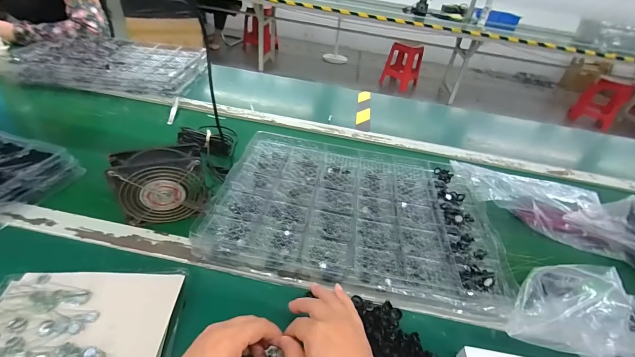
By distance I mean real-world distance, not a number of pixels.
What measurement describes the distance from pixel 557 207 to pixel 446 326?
40.9 centimetres

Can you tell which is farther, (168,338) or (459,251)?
(459,251)

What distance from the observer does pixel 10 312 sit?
31.9cm

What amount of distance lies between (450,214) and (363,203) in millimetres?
147

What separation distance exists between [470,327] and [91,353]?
44.2 centimetres

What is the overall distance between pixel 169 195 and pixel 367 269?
0.314 meters

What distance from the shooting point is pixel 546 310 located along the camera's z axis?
1.159 ft

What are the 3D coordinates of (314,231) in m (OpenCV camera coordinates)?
(-0.004, 0.079, 0.443)

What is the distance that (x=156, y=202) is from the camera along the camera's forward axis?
1.476 ft

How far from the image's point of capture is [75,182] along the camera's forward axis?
52.1 centimetres

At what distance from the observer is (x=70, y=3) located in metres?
1.082

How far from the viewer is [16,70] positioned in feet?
2.617

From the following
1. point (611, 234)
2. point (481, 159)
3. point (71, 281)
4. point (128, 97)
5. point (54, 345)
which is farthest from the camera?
point (128, 97)

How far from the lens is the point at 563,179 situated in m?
0.707

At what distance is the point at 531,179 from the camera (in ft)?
2.311

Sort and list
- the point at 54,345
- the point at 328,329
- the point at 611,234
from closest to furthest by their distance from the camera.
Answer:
1. the point at 328,329
2. the point at 54,345
3. the point at 611,234

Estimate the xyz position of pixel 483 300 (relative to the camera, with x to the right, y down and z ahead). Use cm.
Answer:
(21.6, 15.9, 38.2)

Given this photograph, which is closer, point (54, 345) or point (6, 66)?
point (54, 345)

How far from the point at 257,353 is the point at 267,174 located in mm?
301

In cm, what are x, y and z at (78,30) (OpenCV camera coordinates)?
(-83.5, -51.7, 104.4)

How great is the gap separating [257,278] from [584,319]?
15.25 inches

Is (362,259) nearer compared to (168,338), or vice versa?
(168,338)

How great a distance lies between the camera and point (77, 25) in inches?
41.21
